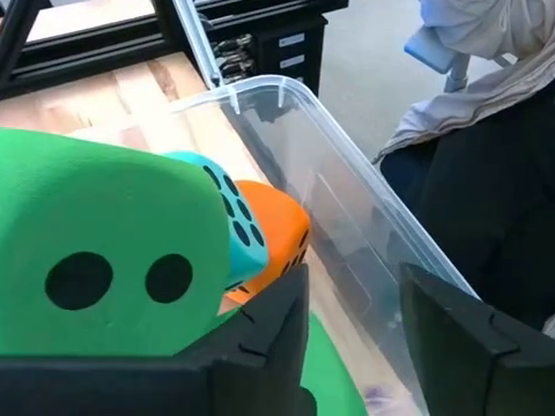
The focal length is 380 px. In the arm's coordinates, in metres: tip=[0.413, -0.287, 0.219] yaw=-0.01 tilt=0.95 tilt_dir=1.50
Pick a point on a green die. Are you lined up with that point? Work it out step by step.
Green die: at (78, 266)
Where the gripper would land if it went straight down: (333, 341)
Gap right in the picture ≈ -0.078 m
Gap up in the picture ≈ -0.001 m
Picture right, in the arm's axes = (cos(yaw), sin(yaw)) = (cos(-0.01), sin(-0.01)) = (1.000, -0.010)
Picture up, in the arm's axes = (-sin(yaw), cos(yaw)) = (0.010, 1.000)
Move = gap right × picture right + gap up × picture up = -0.078 × (1.000, -0.010) + (-0.001) × (0.010, 1.000) = (-0.078, 0.000) m
New position = tip + move = (0.413, -0.287) + (-0.078, 0.000) = (0.335, -0.287) m
Distance to move = √((-0.078)² + 0.000²) = 0.078 m
Lined up (within 0.02 m)? 0.078 ≥ 0.02, so no
